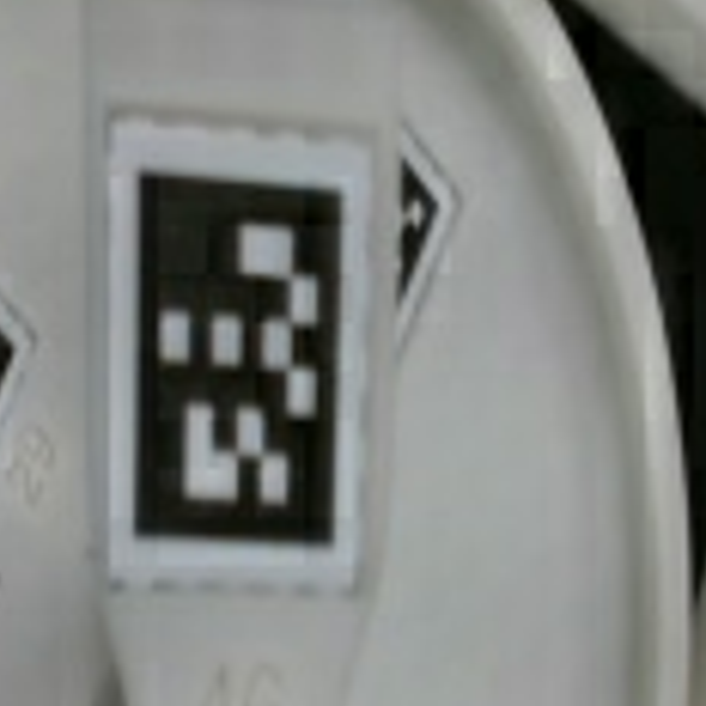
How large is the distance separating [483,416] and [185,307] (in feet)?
0.411

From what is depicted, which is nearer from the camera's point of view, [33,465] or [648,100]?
[33,465]

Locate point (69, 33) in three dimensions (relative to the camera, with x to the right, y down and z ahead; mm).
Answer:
(-55, -35, 189)

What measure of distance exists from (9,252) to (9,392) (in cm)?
1.6

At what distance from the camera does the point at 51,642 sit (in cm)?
19.4

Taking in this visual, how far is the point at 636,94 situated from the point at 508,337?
0.133 ft

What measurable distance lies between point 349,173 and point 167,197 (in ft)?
0.056

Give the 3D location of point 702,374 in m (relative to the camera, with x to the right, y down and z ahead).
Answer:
(0.078, 0.003, 0.218)

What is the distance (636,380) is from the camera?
20.4cm

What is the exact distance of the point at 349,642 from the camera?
94 mm

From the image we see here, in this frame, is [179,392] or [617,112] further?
[617,112]

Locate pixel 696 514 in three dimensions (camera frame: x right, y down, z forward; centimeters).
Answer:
(7.7, 2.1, 21.9)

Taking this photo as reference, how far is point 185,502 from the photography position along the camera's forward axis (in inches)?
3.57

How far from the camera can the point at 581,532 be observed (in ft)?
0.696

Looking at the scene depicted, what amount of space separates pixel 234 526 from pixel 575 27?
13.8 cm

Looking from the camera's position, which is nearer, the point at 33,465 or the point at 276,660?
the point at 276,660

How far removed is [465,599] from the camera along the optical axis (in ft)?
0.685

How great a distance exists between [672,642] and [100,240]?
15.4 cm

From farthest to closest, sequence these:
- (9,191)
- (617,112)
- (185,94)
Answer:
(617,112)
(9,191)
(185,94)

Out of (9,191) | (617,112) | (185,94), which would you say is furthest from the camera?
(617,112)

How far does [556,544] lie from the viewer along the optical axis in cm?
21.1

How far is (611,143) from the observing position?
0.195 m

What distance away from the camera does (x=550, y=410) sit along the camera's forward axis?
0.686 ft
